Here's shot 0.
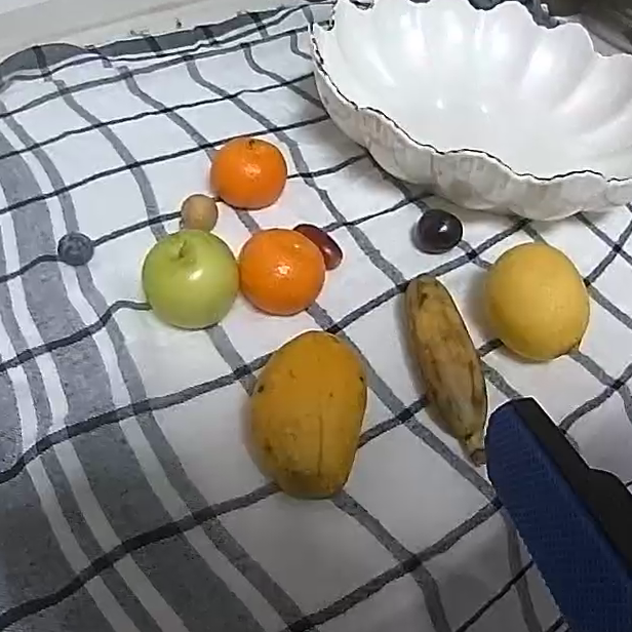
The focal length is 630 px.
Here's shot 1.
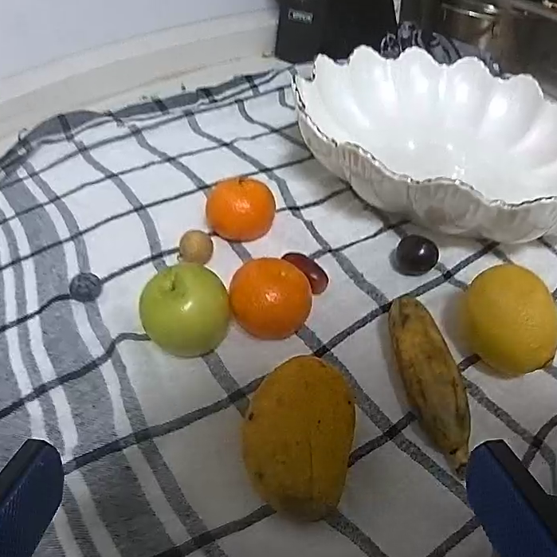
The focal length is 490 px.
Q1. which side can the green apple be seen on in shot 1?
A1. Left

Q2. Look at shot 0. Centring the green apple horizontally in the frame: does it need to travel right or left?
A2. Right

